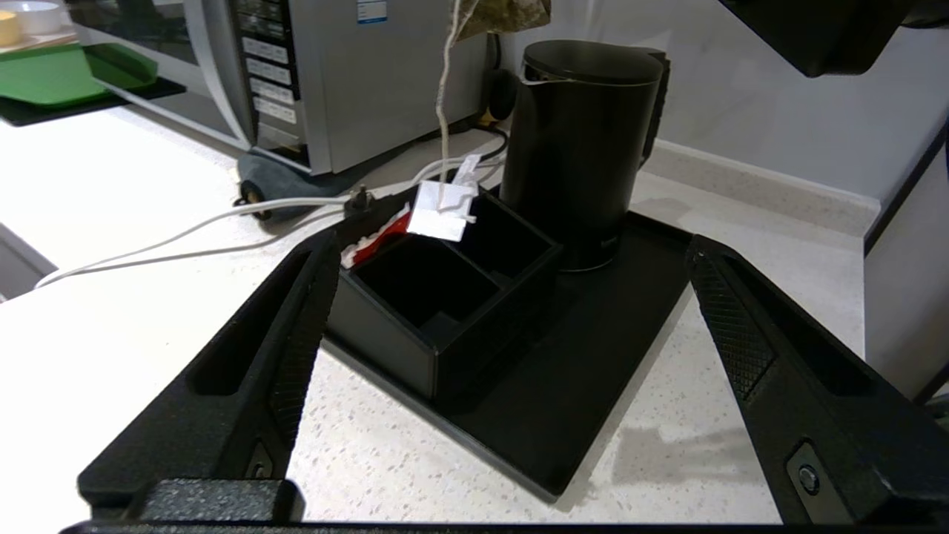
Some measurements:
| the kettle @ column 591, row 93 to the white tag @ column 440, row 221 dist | 6 inches |
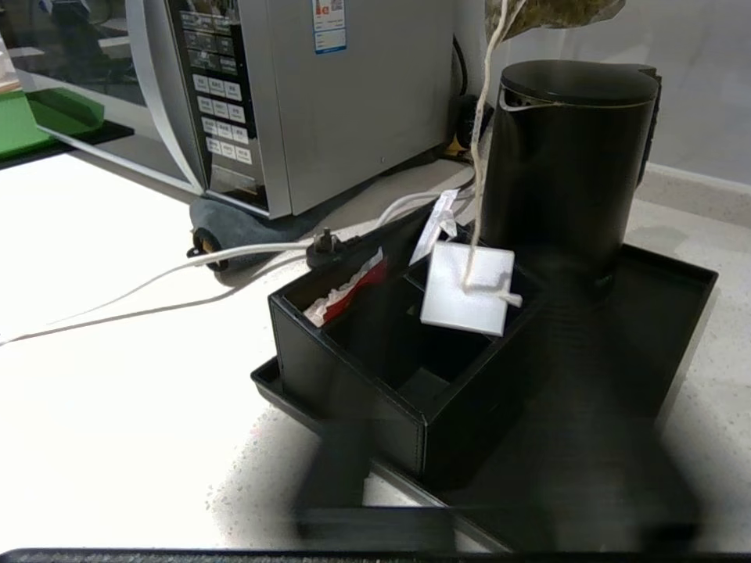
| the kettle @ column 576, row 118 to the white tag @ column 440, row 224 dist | 5 inches |
